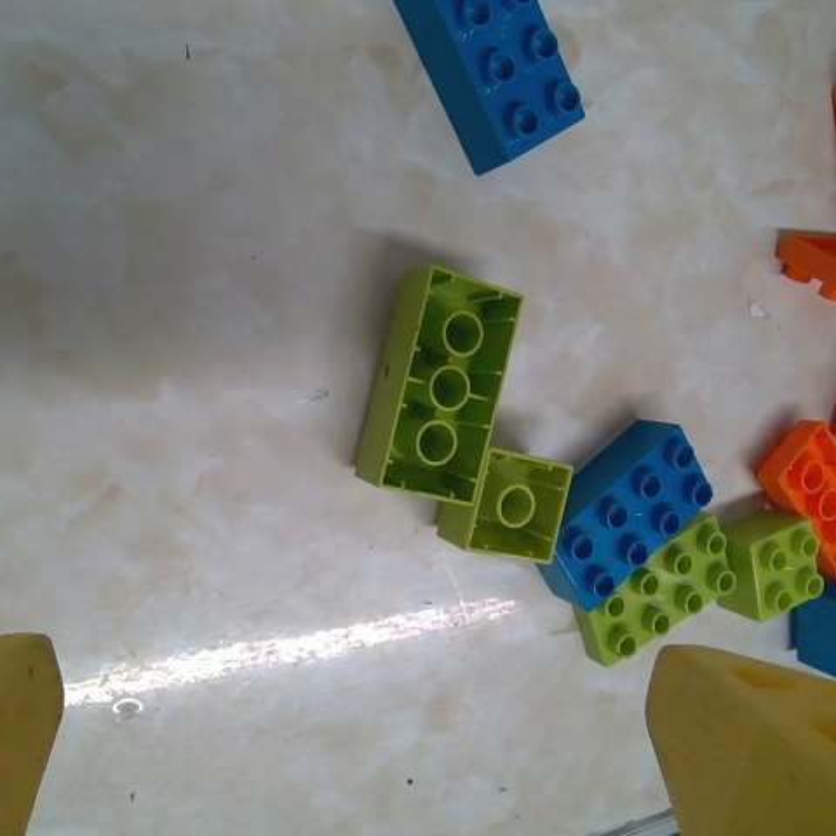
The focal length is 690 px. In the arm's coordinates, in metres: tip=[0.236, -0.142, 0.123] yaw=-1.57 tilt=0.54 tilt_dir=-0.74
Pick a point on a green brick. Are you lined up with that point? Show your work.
Green brick: pixel (774, 544)
Where the gripper would land: (209, 520)
Gap right in the picture ~ 0.201 m
Gap up in the picture ~ -0.019 m
Picture right, in the arm's axes = (cos(yaw), sin(yaw)) = (cos(-1.57), sin(-1.57)) = (0.001, -1.000)
Picture up, in the arm's axes = (-sin(yaw), cos(yaw)) = (1.000, 0.001)
Move = gap right * picture right + gap up * picture up = 0.201 * (0.001, -1.000) + (-0.019) * (1.000, 0.001) = (-0.019, -0.201) m
Goal = tip + move = (0.236, -0.142) + (-0.019, -0.201) = (0.217, -0.343) m
Length of the move = sqrt((-0.019)**2 + (-0.201)**2) = 0.202 m
Lined up (within 0.02 m)? 0.202 >= 0.02, so no
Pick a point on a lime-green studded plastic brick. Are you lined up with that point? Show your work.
Lime-green studded plastic brick: pixel (441, 370)
Where the gripper would land: (209, 520)
Gap right in the picture ~ 0.062 m
Gap up in the picture ~ 0.043 m
Picture right, in the arm's axes = (cos(yaw), sin(yaw)) = (cos(-1.57), sin(-1.57)) = (0.001, -1.000)
Picture up, in the arm's axes = (-sin(yaw), cos(yaw)) = (1.000, 0.001)
Move = gap right * picture right + gap up * picture up = 0.062 * (0.001, -1.000) + 0.043 * (1.000, 0.001) = (0.043, -0.062) m
Goal = tip + move = (0.236, -0.142) + (0.043, -0.062) = (0.279, -0.204) m
Length of the move = sqrt(0.043**2 + (-0.062)**2) = 0.075 m
Lined up (within 0.02 m)? 0.075 >= 0.02, so no
